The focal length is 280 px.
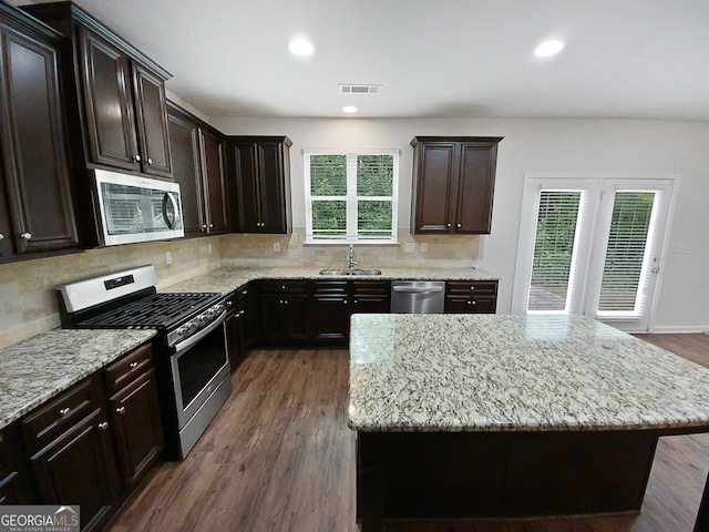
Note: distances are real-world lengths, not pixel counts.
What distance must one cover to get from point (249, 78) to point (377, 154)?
65.9 inches

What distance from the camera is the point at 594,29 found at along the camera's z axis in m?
1.81

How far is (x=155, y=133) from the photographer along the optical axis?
6.57 ft

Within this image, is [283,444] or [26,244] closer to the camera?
[26,244]

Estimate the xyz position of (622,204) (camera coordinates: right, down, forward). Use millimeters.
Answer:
(3486, -801, 3672)

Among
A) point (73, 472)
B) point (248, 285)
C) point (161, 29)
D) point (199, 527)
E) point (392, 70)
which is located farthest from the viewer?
point (248, 285)

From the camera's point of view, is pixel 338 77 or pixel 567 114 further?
pixel 567 114

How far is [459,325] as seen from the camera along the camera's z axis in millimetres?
1833

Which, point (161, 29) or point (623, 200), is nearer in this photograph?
point (161, 29)

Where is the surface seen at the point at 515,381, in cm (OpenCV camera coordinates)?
(67, 48, 117)

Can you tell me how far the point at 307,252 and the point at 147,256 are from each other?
1767 millimetres

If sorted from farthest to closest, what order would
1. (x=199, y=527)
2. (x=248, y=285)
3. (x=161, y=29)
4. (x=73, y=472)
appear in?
(x=248, y=285) > (x=161, y=29) > (x=199, y=527) > (x=73, y=472)

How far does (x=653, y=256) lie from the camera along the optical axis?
12.4 feet

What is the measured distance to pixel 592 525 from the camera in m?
1.42

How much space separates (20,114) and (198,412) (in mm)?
1929

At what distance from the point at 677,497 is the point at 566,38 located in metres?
2.90

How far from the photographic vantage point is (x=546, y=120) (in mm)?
3508

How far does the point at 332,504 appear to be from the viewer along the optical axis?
5.19 feet

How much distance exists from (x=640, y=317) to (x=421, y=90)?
4.26m

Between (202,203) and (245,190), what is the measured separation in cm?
64

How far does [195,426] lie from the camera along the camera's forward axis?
1983mm

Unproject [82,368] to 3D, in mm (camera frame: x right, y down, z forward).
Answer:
(-1222, 461, 1267)

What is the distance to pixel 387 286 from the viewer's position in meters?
3.27
